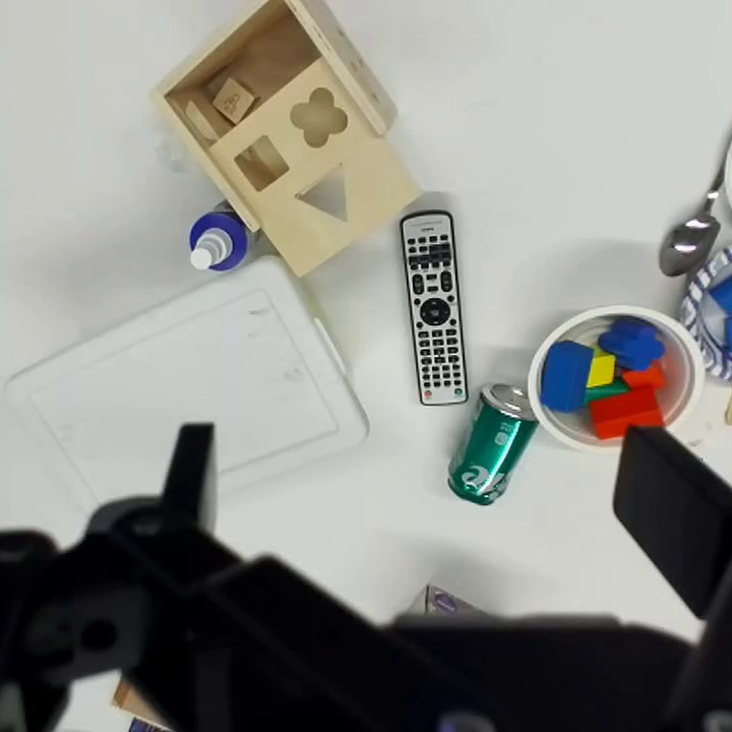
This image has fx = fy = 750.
Quick check: width of the green can at (491, 447)?
0.060 m.

How long is the green can at (491, 447) in reality?
0.129 m.

What depth would a depth sensor at the camera report for the remote at (433, 305)?
0.766 m.

Estimate depth: the green can at (491, 447).
0.764 m.

